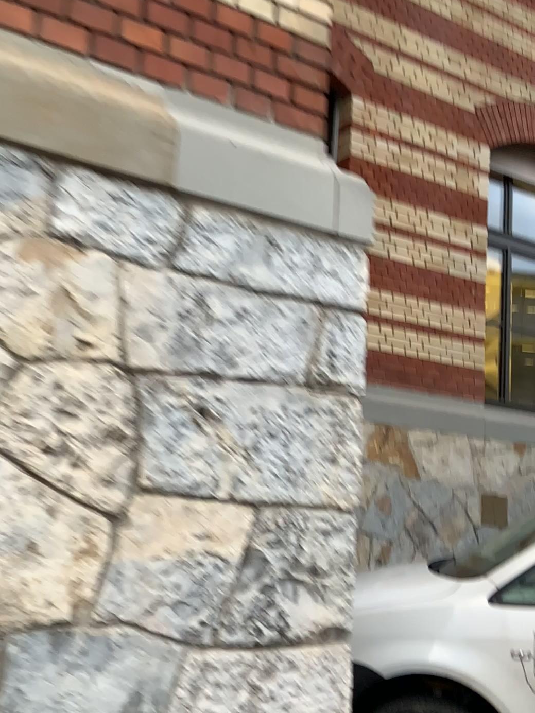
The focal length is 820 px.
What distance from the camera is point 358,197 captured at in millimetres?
2204

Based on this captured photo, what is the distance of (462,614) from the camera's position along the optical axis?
3375 millimetres

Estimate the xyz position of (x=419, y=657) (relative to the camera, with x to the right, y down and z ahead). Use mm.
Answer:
(630, 1243, 3408)

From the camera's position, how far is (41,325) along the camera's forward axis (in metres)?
1.71

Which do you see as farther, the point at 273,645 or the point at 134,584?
the point at 273,645

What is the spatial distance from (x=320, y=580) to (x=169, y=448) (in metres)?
0.53

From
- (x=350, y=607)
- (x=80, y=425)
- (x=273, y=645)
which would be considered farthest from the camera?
(x=350, y=607)

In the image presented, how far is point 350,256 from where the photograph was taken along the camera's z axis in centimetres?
217

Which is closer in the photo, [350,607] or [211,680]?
[211,680]

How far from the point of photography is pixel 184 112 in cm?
199

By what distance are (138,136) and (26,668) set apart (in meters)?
1.16

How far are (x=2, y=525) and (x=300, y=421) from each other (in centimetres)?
76

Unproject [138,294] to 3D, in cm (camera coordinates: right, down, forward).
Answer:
(-29, -14, 184)

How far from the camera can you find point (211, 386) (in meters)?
1.91

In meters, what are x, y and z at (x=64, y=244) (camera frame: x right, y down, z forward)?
(-0.44, -0.24, 1.76)

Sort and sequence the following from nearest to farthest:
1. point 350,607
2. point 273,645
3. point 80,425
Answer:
1. point 80,425
2. point 273,645
3. point 350,607

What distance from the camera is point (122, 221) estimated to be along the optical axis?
1840 millimetres

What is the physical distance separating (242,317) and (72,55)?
2.39ft

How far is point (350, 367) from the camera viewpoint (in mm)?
2128

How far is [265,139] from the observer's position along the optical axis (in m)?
2.10

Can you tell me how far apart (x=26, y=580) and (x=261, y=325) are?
804 millimetres

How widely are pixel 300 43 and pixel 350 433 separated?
3.66 feet
